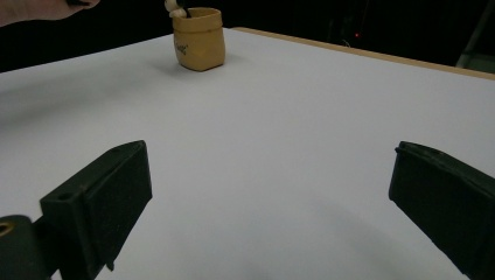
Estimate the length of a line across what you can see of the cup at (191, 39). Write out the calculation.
Real size: about 7.5 cm
Edges: (174, 42), (224, 36)
Size in pixels = sqrt((224 - 174)^2 + (42 - 36)^2) = 50 px
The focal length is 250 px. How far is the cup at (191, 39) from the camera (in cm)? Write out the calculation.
Distance = focal length * real size / size in pixels = 250 * 7.5 / 50 = 37.5 cm
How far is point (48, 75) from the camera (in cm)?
39.8
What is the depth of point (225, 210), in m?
0.172
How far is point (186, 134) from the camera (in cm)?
24.8
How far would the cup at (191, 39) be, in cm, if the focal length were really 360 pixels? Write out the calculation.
Distance = focal length * real size / size in pixels = 360 * 7.5 / 50 = 54.0 cm
